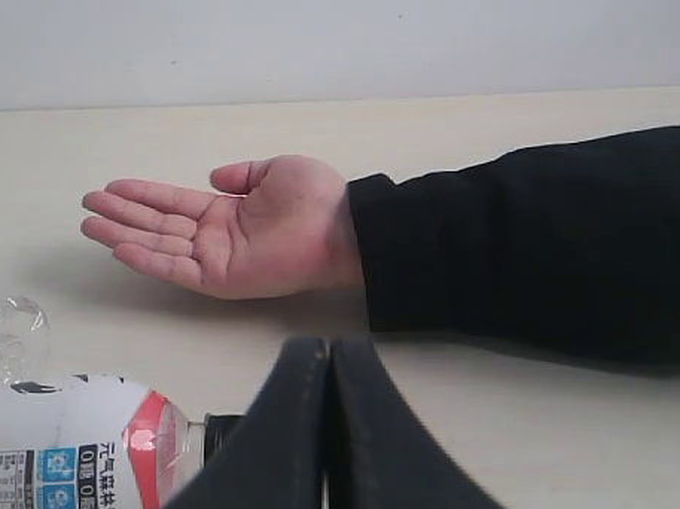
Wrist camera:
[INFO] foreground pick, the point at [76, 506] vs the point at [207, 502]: the point at [207, 502]
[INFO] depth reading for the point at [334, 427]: 10.2 cm
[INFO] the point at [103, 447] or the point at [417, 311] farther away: the point at [417, 311]
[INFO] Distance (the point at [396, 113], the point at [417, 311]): 32.2 cm
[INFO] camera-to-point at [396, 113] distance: 66.3 cm
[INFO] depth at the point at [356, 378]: 10.2 cm
